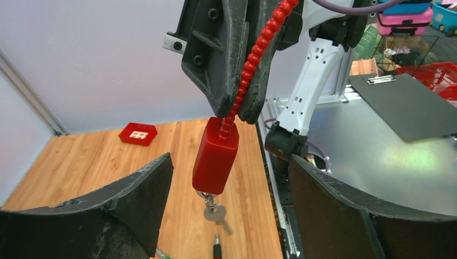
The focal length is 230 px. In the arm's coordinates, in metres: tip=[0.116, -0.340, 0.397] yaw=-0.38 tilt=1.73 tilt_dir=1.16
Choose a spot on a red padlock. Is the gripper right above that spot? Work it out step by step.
Red padlock: at (217, 150)
Spot straight below the gripper: (230, 158)
Gap right in the image ≈ -0.001 m
Gap up in the image ≈ -0.023 m (as if seen from straight overhead; perspective puts the point's pixel above the landing spot)
Image right, in the arm's axes = (cos(yaw), sin(yaw)) = (cos(-0.38), sin(-0.38)) = (0.929, -0.371)
Image up, in the arm's axes = (-sin(yaw), cos(yaw)) = (0.371, 0.929)
Move = gap right × image right + gap up × image up = -0.001 × (0.929, -0.371) + (-0.023) × (0.371, 0.929) = (-0.009, -0.021) m
Goal = tip + move = (0.116, -0.340) + (-0.009, -0.021) = (0.107, -0.361) m
Length of the move = √((-0.009)² + (-0.021)²) = 0.023 m
Lined up (within 0.02 m)? 0.023 ≥ 0.02, so no
